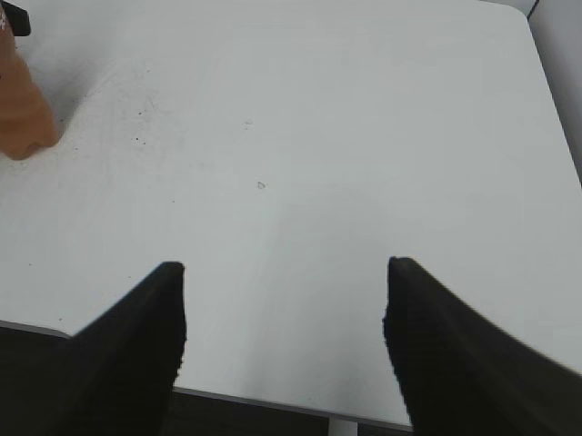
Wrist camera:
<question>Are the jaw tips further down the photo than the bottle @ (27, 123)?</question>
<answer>yes</answer>
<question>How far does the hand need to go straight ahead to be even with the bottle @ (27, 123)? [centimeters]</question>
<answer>28</answer>
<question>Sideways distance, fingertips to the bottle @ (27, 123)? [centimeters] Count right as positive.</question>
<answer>-22</answer>
